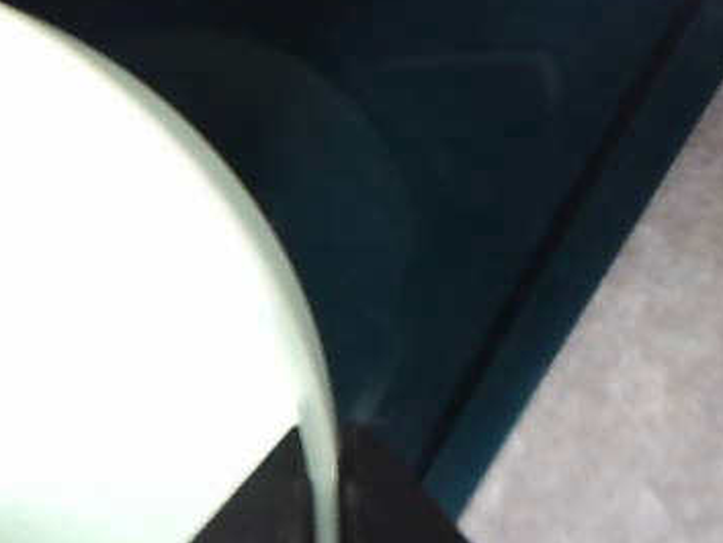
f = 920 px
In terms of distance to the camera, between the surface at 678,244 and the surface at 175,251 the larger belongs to the surface at 678,244.
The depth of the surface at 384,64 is 17.0 cm.
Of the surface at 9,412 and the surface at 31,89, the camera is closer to the surface at 31,89.
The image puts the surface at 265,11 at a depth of 17.1 cm.
